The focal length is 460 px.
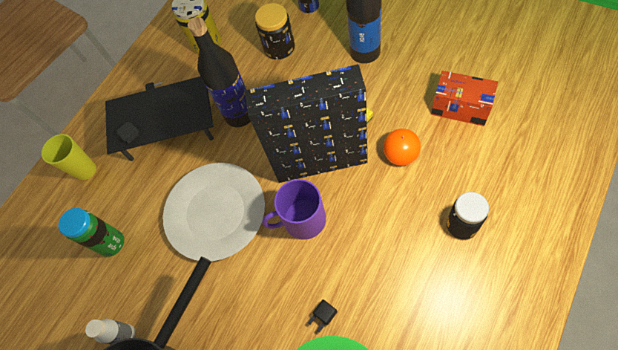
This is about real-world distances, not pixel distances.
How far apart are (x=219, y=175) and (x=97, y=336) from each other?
39.5 centimetres

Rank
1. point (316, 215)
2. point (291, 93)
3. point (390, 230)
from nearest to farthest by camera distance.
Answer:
point (291, 93), point (316, 215), point (390, 230)

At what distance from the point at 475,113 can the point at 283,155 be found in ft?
1.369

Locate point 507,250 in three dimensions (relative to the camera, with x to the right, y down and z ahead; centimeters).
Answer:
(38.3, 14.6, 88.8)

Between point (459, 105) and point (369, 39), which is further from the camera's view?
point (369, 39)

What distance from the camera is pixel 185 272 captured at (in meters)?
0.952

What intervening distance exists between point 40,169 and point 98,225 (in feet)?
1.086

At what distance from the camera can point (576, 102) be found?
100.2cm

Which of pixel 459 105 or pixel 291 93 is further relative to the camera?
pixel 459 105

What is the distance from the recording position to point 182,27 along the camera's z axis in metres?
1.102

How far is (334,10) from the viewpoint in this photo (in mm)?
1198

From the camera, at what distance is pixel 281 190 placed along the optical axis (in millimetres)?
894

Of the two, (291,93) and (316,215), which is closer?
(291,93)

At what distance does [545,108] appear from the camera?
39.57 inches

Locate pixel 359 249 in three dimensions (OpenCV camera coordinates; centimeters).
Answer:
(10.1, 14.9, 92.6)

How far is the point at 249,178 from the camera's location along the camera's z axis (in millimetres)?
1008

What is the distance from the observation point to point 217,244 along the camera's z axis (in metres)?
0.959

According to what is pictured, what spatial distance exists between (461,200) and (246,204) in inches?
17.33

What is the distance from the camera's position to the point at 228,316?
35.57 inches

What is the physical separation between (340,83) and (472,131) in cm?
39.3

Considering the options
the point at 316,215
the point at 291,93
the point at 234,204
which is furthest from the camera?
the point at 234,204

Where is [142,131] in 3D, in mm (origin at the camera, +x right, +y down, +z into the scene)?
(-370, -96, 1027)

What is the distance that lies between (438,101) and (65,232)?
782mm
